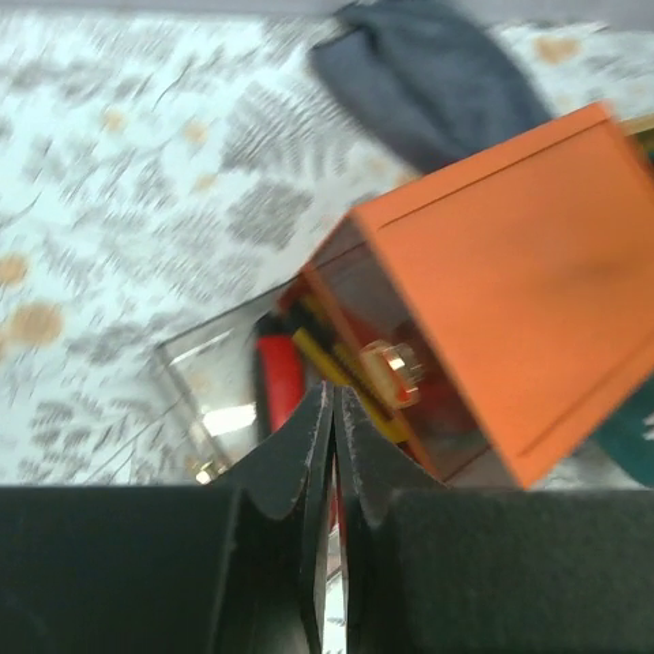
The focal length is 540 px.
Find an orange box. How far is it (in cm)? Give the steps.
Location: (514, 289)
Edge pixels: (444, 169), (602, 420)
Apparent size = sqrt((602 - 444)^2 + (420 - 169)^2) = 297 px
Real size ≈ 16.1 cm
Depth = focal length * real size / apparent size = 540 * 16.1 / 297 = 29.3 cm
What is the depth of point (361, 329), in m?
0.307
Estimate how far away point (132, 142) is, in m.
0.388
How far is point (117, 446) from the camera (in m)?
0.328
